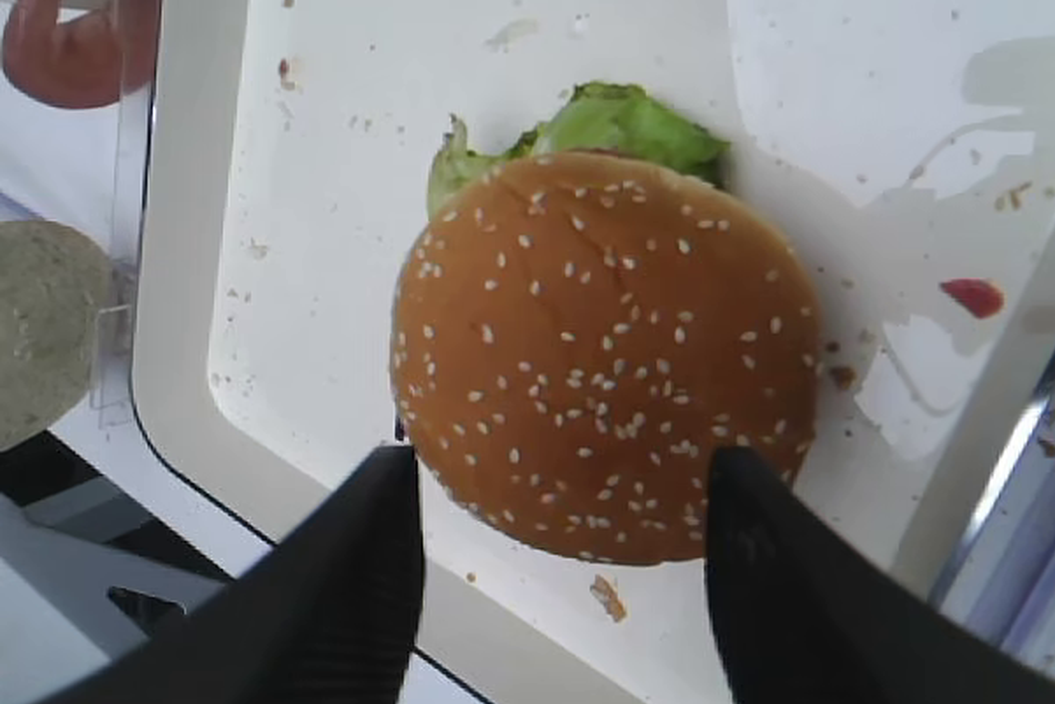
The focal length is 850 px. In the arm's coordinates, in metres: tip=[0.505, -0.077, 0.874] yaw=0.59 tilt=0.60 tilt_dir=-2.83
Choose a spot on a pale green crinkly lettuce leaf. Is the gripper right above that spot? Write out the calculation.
Pale green crinkly lettuce leaf: pixel (597, 122)
Going straight down, the gripper lands at: (700, 414)
Error right in the picture ≈ -0.042 m
Error up in the picture ≈ 0.050 m
Picture right, in the arm's axes = (cos(yaw), sin(yaw)) = (cos(0.59), sin(0.59)) = (0.831, 0.556)
Picture up, in the arm's axes = (-sin(yaw), cos(yaw)) = (-0.556, 0.831)
Move = error right × picture right + error up × picture up = -0.042 × (0.831, 0.556) + 0.050 × (-0.556, 0.831) = (-0.063, 0.018) m
New position = tip + move = (0.505, -0.077) + (-0.063, 0.018) = (0.442, -0.059) m
Distance to move = √((-0.063)² + 0.018²) = 0.066 m
Lined up (within 0.02 m)? 0.066 ≥ 0.02, so no
